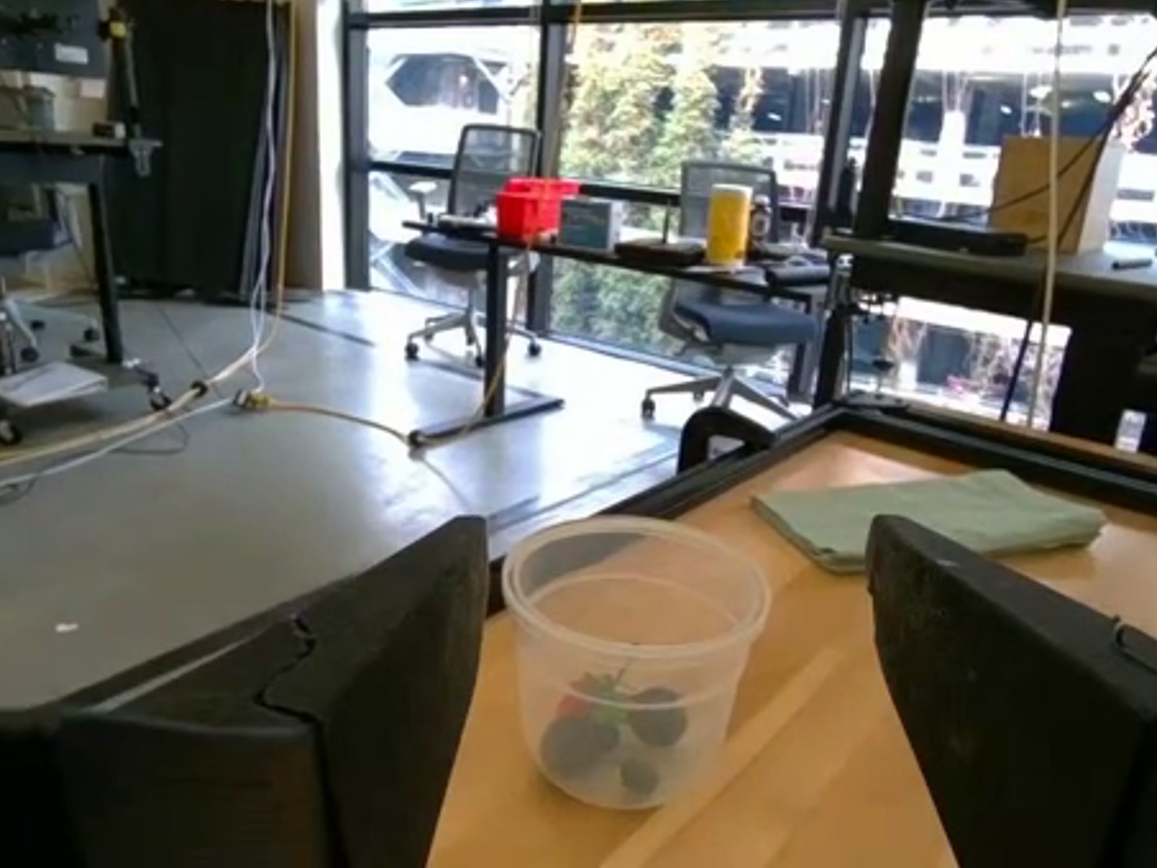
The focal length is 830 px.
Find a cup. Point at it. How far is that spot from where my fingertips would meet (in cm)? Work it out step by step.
Where the fingertips would meet: at (683, 560), depth ≈ 11.0 cm
Cup: at (633, 651), depth ≈ 28.6 cm
Ahead = object depth − fingertip depth = 28.6 − 11.0 = 17.6 cm
Right of the fingertips ≈ -0.1 cm
Down from the fingertips ≈ 6.3 cm
Distance = √(ahead² + right² + down²) = √(17.6² + (-0.1)² + 6.3²) = 18.7 cm
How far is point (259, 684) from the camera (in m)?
0.064
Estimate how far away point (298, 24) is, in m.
4.499
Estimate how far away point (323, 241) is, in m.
4.731
